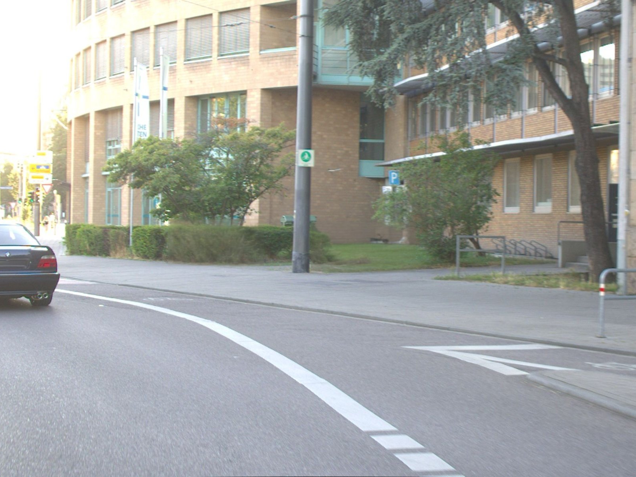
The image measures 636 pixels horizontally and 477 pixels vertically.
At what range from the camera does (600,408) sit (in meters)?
10.5

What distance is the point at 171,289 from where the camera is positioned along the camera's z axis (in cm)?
2633

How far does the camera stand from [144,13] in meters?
66.1

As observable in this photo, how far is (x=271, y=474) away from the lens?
7840 mm

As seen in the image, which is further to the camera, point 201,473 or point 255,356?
point 255,356

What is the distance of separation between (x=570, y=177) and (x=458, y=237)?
20.9 ft

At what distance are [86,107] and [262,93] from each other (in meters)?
21.5

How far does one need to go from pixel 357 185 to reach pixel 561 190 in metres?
18.6

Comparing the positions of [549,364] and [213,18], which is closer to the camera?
[549,364]

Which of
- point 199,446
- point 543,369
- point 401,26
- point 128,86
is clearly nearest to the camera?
point 199,446

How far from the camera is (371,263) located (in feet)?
113

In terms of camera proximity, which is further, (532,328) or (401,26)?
(401,26)

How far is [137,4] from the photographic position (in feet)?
219

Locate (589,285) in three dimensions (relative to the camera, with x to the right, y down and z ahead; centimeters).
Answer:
(530, 91, 2666)

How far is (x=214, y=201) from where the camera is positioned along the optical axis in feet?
141

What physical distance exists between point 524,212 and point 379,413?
35291 mm

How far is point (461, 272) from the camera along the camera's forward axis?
30.0 m

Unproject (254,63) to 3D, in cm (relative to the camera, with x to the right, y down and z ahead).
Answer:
(-272, -747, 5844)

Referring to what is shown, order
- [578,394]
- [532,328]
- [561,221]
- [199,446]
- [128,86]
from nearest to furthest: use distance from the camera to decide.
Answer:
[199,446] < [578,394] < [532,328] < [561,221] < [128,86]

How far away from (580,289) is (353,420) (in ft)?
55.3

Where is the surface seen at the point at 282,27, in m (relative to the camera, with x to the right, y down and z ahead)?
(-1.53, -8.90, 57.88)

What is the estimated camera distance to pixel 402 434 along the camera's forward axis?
364 inches

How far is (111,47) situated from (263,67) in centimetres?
1605
